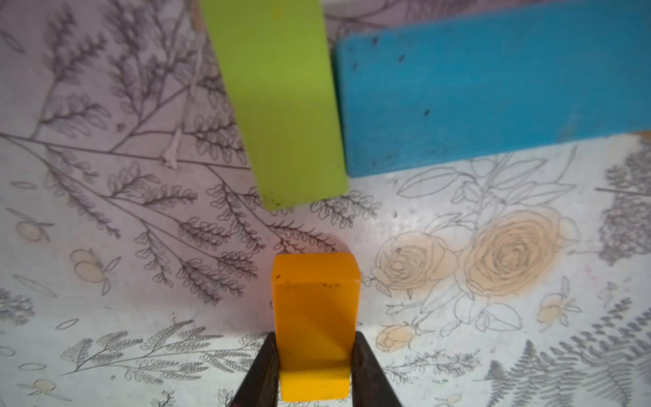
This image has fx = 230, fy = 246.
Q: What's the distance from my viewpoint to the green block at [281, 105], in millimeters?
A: 51 millimeters or so.
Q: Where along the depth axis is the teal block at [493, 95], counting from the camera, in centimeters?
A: I'd say 5.3 centimeters.
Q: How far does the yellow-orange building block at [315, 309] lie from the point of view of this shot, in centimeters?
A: Depth: 7.4 centimeters.
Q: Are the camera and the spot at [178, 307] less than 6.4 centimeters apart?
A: no
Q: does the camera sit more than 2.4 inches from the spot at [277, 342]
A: yes
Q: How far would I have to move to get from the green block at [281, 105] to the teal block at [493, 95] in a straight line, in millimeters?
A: About 49 millimeters apart.
